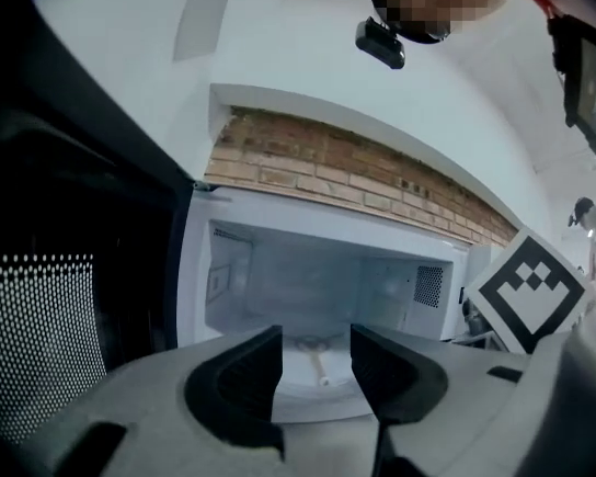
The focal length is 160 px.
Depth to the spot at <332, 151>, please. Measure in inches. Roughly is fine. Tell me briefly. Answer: It's 22in away.
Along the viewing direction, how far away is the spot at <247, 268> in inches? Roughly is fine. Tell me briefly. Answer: 15in, roughly.
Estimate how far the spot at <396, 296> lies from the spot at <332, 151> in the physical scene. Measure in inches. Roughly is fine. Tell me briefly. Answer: About 20in apart.
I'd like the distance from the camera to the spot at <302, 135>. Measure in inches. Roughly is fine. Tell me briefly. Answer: 21in, roughly.
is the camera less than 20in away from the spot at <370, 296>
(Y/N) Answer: Y
